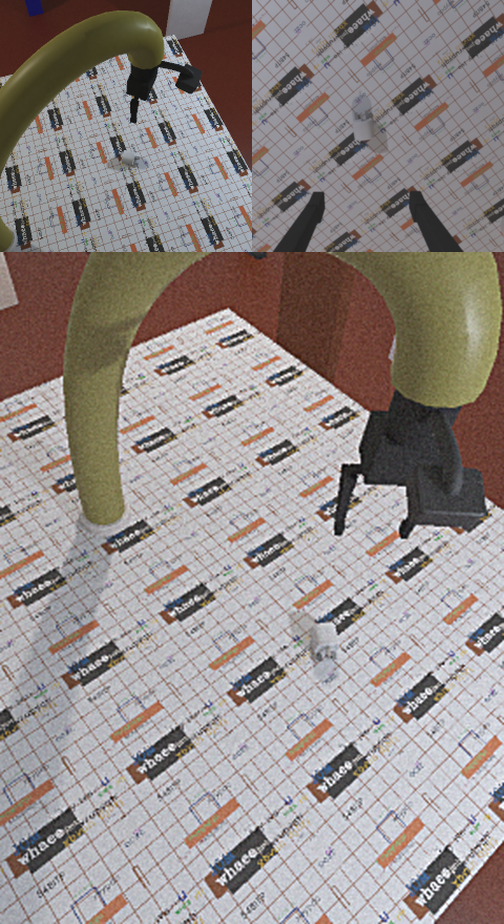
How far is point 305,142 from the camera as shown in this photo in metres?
0.465

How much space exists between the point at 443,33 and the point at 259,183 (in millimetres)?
494

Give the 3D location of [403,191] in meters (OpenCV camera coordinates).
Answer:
(0.057, 0.149, 0.512)

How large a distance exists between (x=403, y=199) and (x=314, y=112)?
0.912 feet

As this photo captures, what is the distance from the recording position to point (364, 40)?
426mm

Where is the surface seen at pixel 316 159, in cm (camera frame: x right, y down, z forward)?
(-13.2, 7.3, 47.7)

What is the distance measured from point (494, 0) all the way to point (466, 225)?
1.602 feet

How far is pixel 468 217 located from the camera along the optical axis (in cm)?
54.3

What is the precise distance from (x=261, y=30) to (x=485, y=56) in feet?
1.421

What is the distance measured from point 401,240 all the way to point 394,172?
0.586 ft

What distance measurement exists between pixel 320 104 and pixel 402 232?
358 millimetres

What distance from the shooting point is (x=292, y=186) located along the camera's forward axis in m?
0.487

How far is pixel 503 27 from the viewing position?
443 millimetres

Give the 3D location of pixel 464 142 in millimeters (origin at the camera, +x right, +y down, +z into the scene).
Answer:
(186, 36, 495)

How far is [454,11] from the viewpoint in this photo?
0.428m

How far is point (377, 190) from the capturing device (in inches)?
19.94

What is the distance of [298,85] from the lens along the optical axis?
436mm

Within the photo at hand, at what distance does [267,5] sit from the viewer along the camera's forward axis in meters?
0.397
